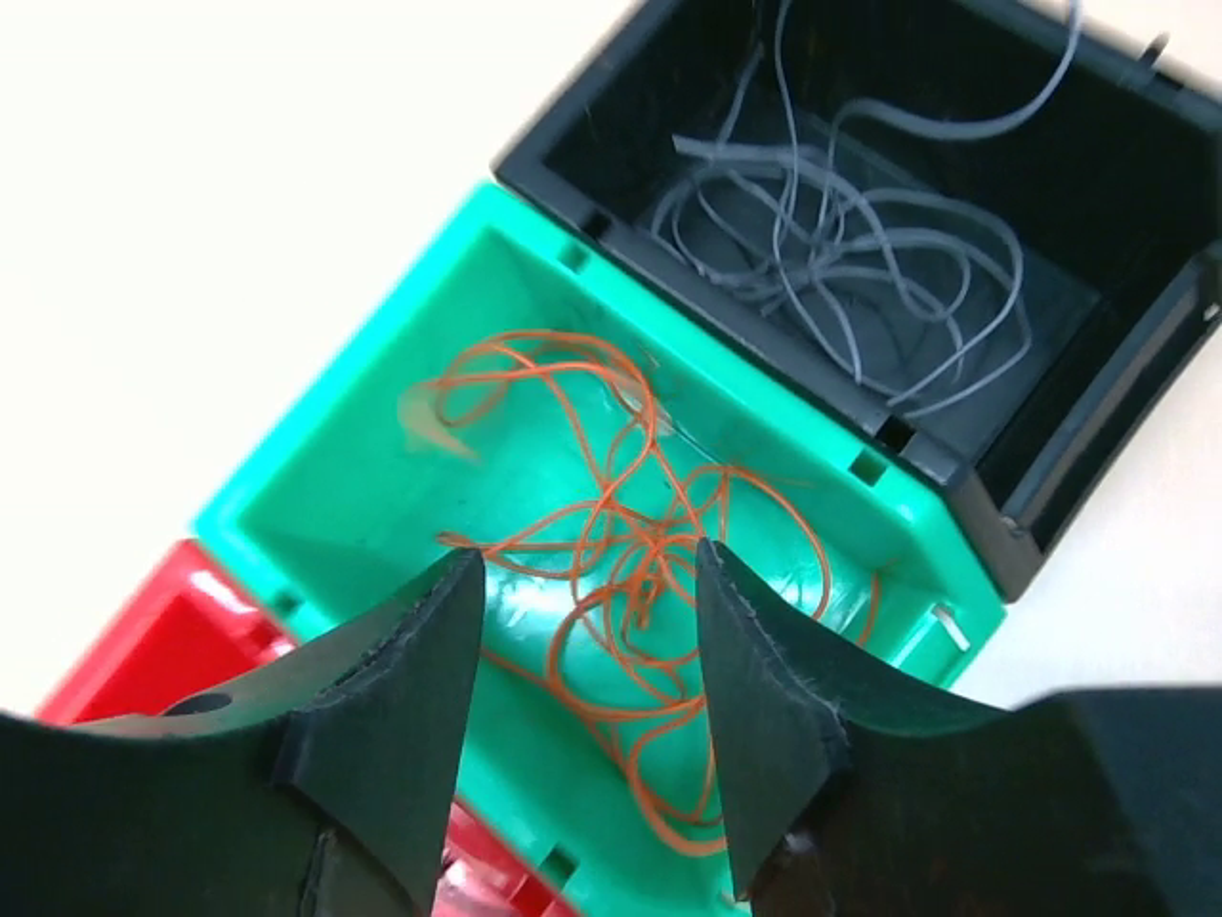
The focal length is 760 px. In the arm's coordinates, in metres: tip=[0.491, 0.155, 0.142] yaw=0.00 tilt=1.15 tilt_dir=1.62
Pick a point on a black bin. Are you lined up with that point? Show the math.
Black bin: pixel (1104, 186)
Going straight down, the gripper lands at: (637, 604)
Offset right in the image ≈ 0.135 m
Offset up in the image ≈ 0.104 m
Image right, in the arm's axes = (cos(yaw), sin(yaw)) = (cos(0.00), sin(0.00)) = (1.000, 0.000)
Image up, in the arm's axes = (-sin(yaw), cos(yaw)) = (0.000, 1.000)
Move = offset right * image right + offset up * image up = 0.135 * (1.000, 0.000) + 0.104 * (0.000, 1.000) = (0.135, 0.104) m
Target = tip + move = (0.491, 0.155) + (0.135, 0.104) = (0.626, 0.259) m
Distance to move = sqrt(0.135^2 + 0.104^2) = 0.170 m
Lined up (within 0.02 m)? 0.170 >= 0.02, so no
